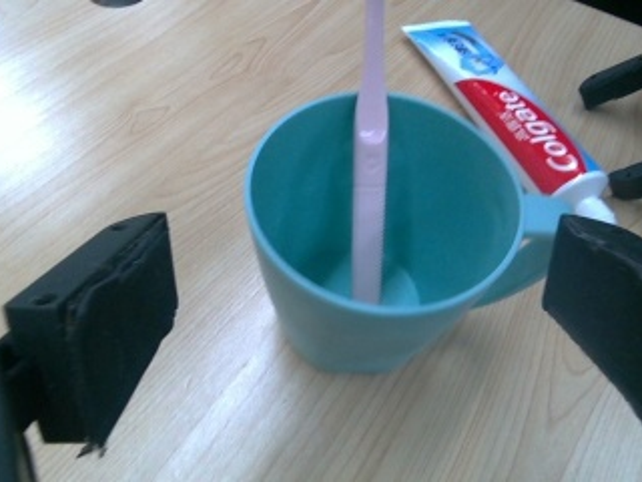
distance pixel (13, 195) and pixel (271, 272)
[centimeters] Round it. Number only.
20
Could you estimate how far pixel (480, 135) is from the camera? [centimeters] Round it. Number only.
15
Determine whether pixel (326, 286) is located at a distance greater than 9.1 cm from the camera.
Yep.
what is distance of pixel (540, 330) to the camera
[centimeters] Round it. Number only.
22
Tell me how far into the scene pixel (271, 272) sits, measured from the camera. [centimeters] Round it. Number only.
13
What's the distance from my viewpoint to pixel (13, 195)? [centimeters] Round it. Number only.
25
